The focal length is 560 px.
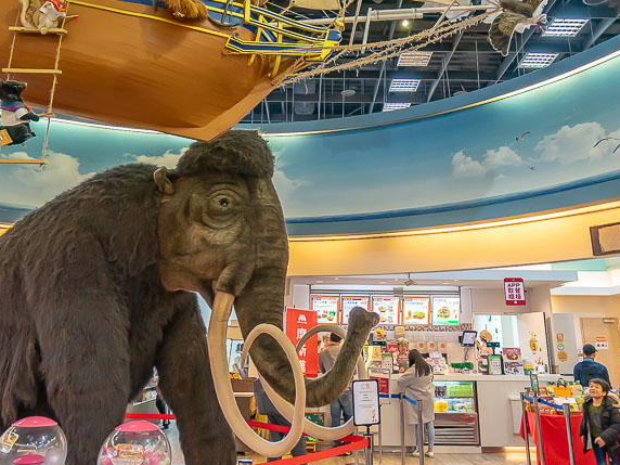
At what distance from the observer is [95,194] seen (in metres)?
3.07

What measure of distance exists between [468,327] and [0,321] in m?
9.64

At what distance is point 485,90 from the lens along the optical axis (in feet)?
33.0

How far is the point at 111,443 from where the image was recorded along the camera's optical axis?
2.20 meters

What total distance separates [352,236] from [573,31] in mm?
5831

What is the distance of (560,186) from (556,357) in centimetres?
558

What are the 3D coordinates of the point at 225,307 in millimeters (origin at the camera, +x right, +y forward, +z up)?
(-393, 2691, -332)

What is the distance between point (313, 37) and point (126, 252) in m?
1.57

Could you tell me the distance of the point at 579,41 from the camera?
439 inches

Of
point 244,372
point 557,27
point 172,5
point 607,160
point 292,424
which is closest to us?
point 292,424

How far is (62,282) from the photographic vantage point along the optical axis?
278 centimetres

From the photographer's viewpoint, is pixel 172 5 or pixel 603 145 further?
pixel 603 145

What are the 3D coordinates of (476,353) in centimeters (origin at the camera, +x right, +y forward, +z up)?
(292, 1015, -206)

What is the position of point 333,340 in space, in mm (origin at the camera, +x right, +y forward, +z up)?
(315, 7752, -1400)

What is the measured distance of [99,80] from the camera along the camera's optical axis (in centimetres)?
280

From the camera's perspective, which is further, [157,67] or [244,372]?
[244,372]

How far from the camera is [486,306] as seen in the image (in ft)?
41.4

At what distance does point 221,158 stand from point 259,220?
0.40 meters

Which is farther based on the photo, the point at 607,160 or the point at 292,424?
the point at 607,160

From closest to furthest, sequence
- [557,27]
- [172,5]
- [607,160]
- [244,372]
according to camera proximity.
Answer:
[172,5] < [244,372] < [607,160] < [557,27]

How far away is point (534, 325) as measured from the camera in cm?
1261

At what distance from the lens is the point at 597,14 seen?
10253 millimetres

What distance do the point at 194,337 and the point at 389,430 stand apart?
663 centimetres
